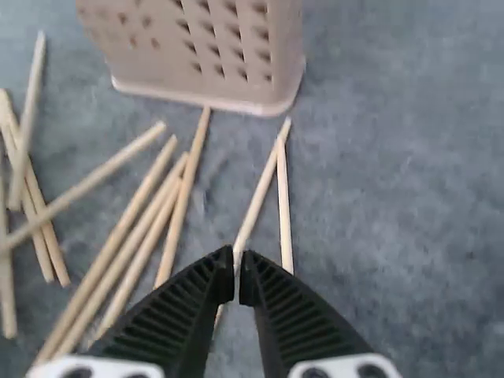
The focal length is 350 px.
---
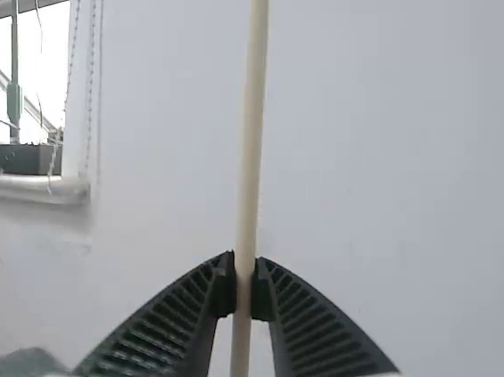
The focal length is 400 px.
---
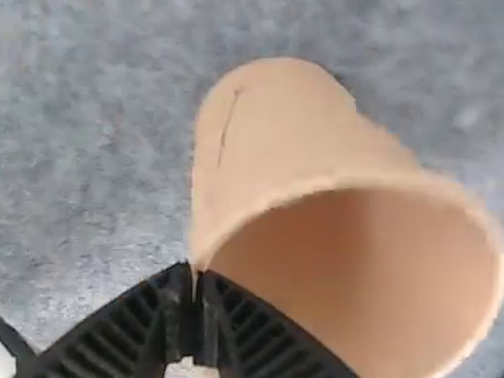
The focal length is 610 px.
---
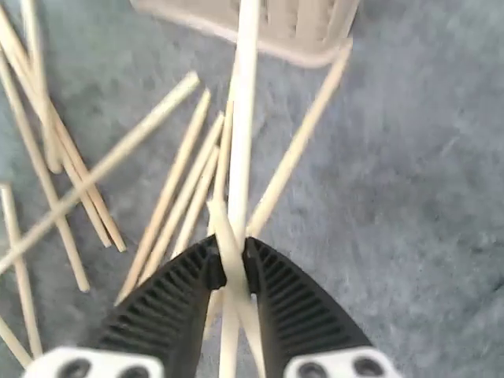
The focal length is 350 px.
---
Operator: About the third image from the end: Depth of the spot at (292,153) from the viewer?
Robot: Looks like 0.386 metres.
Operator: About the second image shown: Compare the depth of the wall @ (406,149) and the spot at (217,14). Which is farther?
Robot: The spot at (217,14), it's more distant.
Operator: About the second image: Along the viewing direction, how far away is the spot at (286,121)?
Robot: About 0.388 metres from the camera.
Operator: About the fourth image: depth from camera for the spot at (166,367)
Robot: Depth: 0.076 metres.
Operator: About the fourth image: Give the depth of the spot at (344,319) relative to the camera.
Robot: It's about 0.090 metres away.
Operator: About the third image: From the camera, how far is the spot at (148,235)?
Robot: The spot at (148,235) sits about 0.227 metres away.
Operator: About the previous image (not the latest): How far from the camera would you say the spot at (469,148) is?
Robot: Maybe 0.212 metres.
